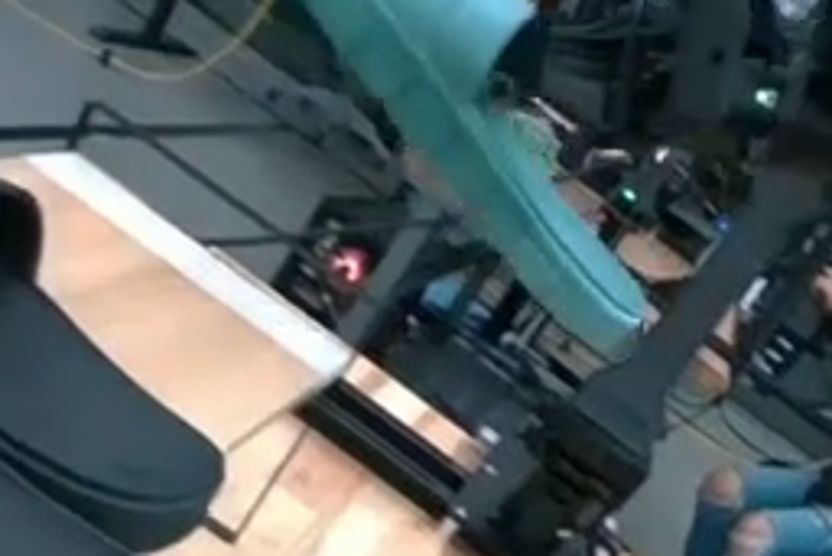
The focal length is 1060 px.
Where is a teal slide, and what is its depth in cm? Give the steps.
Location: (417, 14)
Opposite edges: (400, 128), (522, 31)
Size in pixels = √((522 - 400)² + (128 - 31)²) = 156 px
Real size ≈ 7.0 cm
Depth = focal length · real size / size in pixels = 1060 · 7.0 / 156 = 47.6 cm
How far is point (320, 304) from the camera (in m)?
2.92
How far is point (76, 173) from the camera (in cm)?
58.7
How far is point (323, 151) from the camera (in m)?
5.12
